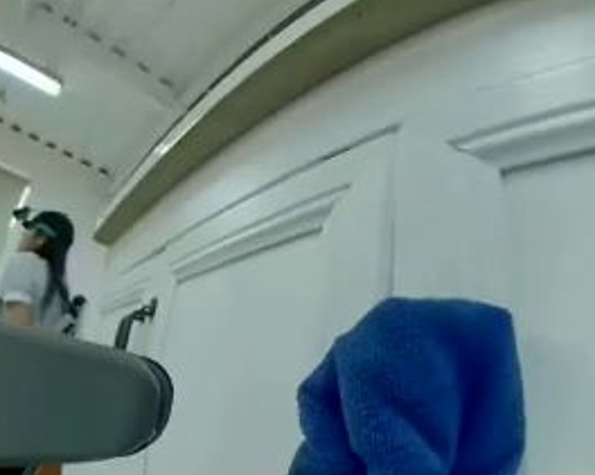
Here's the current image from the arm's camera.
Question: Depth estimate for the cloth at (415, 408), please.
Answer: 88 millimeters

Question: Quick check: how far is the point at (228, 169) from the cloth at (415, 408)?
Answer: 297 millimeters

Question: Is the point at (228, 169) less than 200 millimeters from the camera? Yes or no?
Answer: No

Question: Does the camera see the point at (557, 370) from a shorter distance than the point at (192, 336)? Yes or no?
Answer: Yes

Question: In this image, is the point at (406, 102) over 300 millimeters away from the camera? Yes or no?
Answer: No

